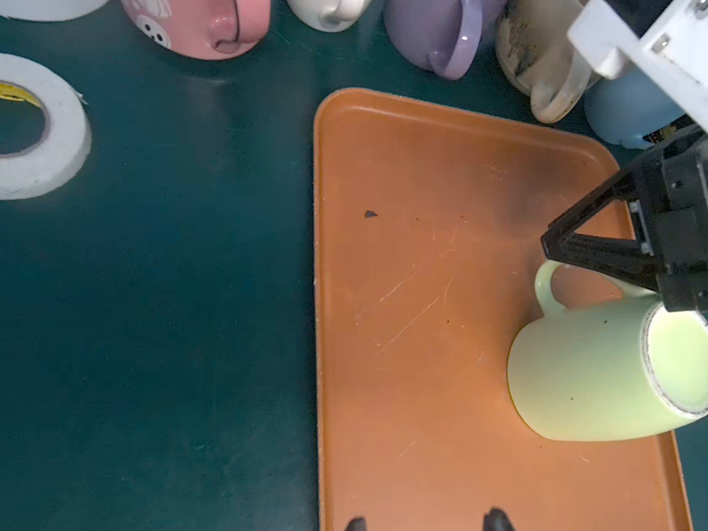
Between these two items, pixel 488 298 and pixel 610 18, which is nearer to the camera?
pixel 610 18

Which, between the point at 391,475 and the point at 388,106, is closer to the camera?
the point at 391,475

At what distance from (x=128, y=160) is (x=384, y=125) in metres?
0.16

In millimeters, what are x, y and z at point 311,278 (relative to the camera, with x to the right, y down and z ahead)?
(-23, 8, 263)

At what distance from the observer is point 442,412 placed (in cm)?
25.3

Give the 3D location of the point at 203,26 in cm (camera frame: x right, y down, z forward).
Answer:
(-8.0, -12.4, 25.6)

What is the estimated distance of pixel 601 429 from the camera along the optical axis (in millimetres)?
213

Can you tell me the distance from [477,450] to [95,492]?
203mm

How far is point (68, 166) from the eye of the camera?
0.25m

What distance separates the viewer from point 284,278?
0.850 ft

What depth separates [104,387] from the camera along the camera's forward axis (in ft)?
0.74

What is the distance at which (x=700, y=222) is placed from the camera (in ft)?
0.51

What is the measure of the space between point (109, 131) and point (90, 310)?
0.10 metres

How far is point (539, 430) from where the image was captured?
0.26 meters

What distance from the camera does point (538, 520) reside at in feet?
0.81

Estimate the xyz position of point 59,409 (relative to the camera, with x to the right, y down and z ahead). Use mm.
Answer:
(-136, 65, 220)

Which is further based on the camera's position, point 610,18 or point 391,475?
point 391,475

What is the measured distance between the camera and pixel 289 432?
0.769 feet

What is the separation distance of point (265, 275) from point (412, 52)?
191mm

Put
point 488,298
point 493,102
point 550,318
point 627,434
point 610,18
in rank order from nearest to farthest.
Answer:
point 610,18
point 627,434
point 550,318
point 488,298
point 493,102

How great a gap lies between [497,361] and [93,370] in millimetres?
230

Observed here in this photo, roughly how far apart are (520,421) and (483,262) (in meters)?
0.11

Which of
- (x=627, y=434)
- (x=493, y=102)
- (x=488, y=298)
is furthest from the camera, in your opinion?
(x=493, y=102)
